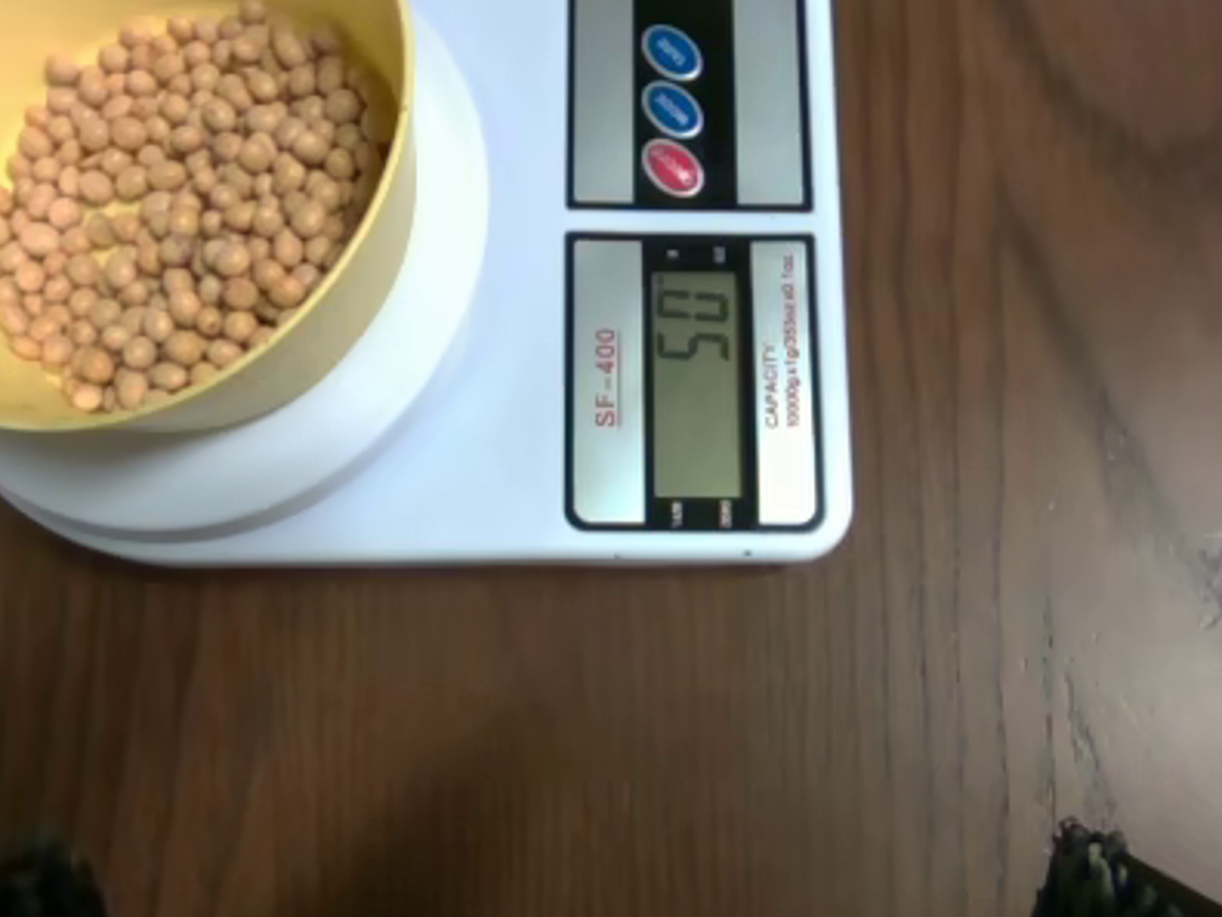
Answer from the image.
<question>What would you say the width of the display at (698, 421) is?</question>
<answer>1.9 centimeters</answer>
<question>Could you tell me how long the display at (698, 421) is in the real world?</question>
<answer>5.1 centimeters</answer>
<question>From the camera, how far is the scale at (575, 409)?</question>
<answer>21.6 centimeters</answer>
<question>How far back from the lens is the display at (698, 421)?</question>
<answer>21.5 centimeters</answer>
